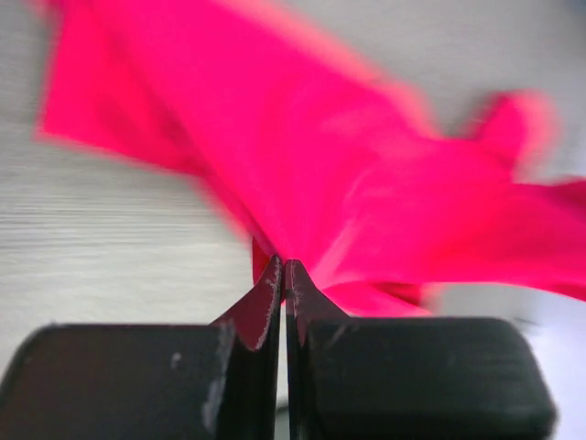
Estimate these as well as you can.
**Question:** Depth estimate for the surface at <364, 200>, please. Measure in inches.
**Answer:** The surface at <364, 200> sits about 11.8 in away.

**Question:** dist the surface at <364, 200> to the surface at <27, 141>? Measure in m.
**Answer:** I get 0.229 m.

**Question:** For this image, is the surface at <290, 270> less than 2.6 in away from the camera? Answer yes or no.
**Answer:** No

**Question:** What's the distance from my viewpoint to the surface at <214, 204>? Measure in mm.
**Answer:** 252 mm or so.

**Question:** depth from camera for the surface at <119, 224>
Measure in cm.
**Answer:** Approximately 22.0 cm.

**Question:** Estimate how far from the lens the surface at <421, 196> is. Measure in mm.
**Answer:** Looks like 333 mm.

